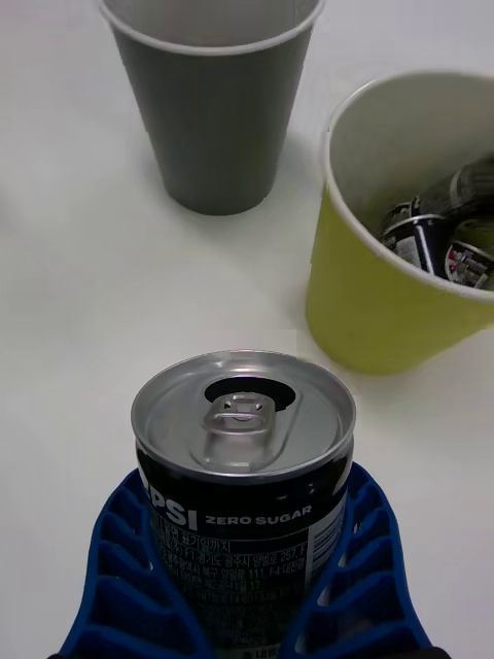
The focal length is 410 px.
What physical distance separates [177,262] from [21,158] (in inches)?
11.20

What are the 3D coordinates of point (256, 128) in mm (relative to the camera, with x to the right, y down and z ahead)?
(14, -205, 404)

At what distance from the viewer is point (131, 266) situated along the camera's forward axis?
494 millimetres

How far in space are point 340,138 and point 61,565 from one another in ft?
1.42

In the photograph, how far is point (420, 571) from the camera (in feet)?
1.22

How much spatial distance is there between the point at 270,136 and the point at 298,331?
21.4 cm

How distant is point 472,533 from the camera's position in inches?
15.17

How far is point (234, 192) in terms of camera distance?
489 mm

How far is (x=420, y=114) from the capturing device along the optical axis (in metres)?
0.34

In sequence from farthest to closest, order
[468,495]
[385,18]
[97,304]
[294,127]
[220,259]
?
[385,18], [294,127], [220,259], [97,304], [468,495]

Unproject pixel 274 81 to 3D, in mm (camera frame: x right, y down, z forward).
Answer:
(28, -227, 362)

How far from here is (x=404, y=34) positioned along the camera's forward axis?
68.9cm

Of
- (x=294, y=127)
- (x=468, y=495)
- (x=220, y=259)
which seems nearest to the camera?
(x=468, y=495)

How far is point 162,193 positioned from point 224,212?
0.304ft

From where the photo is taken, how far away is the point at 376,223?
460mm

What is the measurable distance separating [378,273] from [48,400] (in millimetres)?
348

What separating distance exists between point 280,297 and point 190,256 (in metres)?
0.12

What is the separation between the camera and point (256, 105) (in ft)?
1.23

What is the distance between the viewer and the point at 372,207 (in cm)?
43.4

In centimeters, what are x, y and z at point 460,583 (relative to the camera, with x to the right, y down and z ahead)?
(20.0, 23.1, 36.7)

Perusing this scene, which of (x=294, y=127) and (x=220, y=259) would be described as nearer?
(x=220, y=259)

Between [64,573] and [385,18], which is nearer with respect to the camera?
[64,573]
